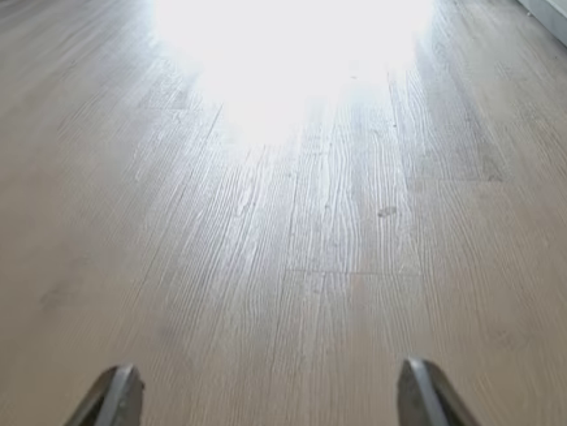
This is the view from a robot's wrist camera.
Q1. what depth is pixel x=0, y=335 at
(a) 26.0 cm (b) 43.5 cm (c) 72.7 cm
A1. (c) 72.7 cm

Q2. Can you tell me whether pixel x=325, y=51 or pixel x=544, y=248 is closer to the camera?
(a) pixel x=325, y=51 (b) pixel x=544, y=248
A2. (b) pixel x=544, y=248

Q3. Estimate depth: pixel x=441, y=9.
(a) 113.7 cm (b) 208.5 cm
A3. (b) 208.5 cm

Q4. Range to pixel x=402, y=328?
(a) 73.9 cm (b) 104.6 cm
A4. (a) 73.9 cm

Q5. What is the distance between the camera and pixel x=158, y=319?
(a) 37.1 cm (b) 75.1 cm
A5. (b) 75.1 cm

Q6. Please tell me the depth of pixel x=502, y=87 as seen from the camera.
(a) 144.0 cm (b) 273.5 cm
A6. (a) 144.0 cm

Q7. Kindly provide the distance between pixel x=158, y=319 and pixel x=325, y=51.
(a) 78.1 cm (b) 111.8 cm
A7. (b) 111.8 cm

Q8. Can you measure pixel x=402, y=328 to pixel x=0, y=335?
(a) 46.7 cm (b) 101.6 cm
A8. (a) 46.7 cm

